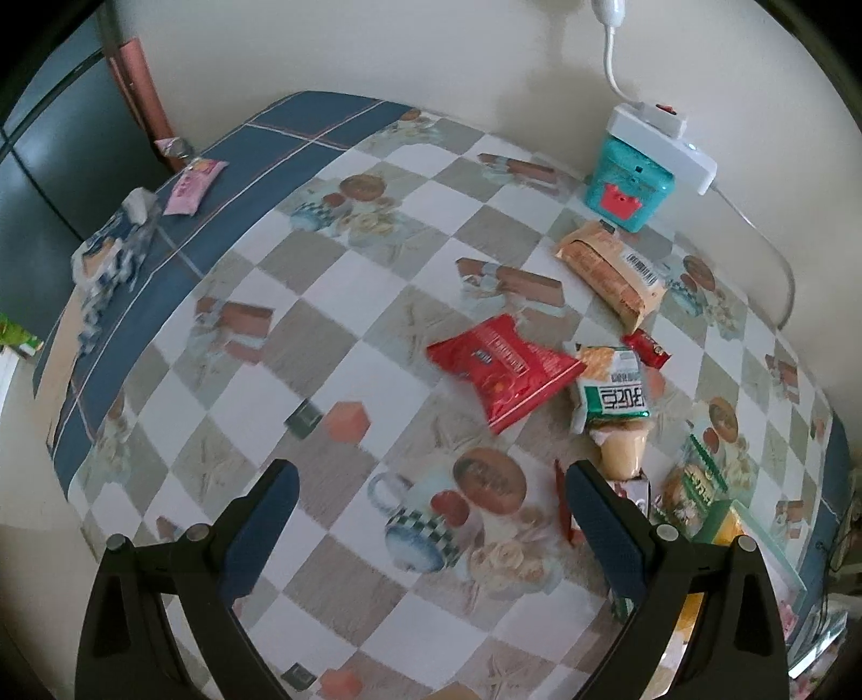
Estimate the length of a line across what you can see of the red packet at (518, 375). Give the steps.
Physical size ≈ 6.3 cm
Edges: (475, 326), (543, 403)
Apparent size = √((543 − 475)² + (403 − 326)²) = 103 px
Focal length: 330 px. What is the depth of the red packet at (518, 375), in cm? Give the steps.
Distance from the camera = focal length × physical size / apparent size = 330 × 6.3 / 103 = 20.2 cm
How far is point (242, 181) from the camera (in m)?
0.31
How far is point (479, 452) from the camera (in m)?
0.21
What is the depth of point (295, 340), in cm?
23.9
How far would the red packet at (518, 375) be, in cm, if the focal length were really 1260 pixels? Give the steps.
Distance from the camera = focal length × physical size / apparent size = 1260 × 6.3 / 103 = 77.1 cm
